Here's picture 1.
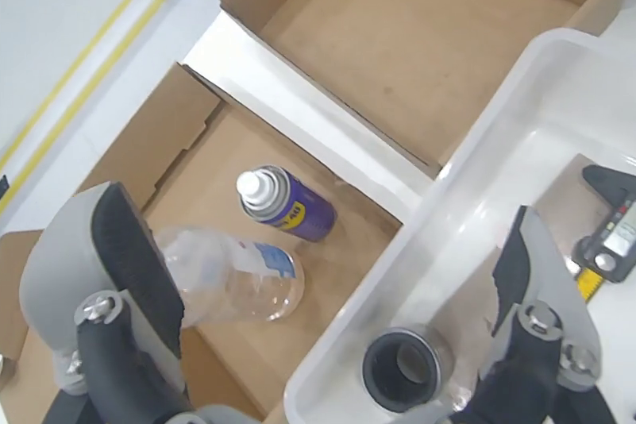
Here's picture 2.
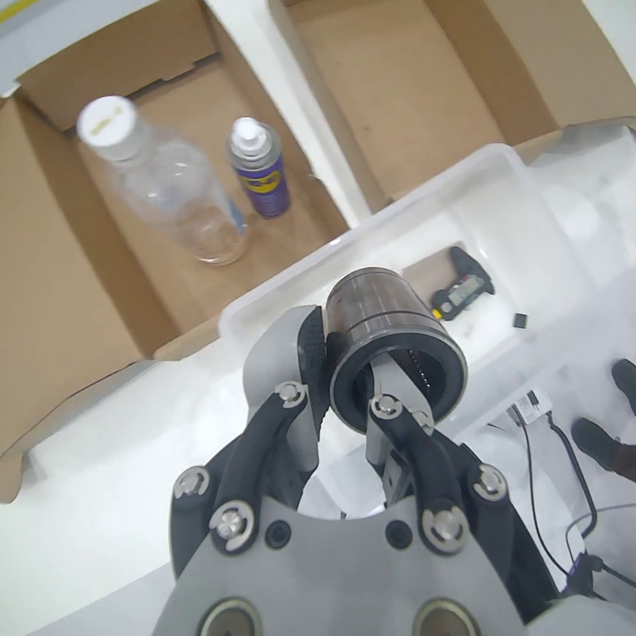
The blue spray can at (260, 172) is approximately 4.0 cm in width.
